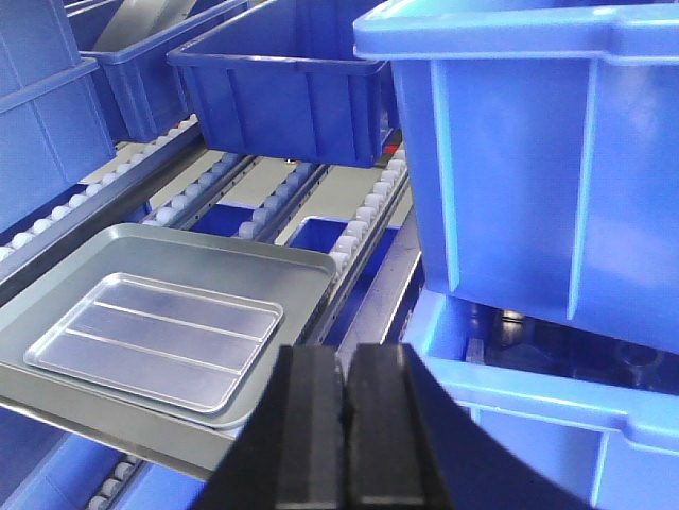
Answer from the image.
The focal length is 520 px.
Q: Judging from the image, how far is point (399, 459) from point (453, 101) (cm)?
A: Looks like 21 cm.
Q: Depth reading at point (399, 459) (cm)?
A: 8 cm from the camera.
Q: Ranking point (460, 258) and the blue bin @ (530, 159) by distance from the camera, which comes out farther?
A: Point (460, 258), by depth.
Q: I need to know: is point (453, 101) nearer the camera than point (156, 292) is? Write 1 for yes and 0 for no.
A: 1
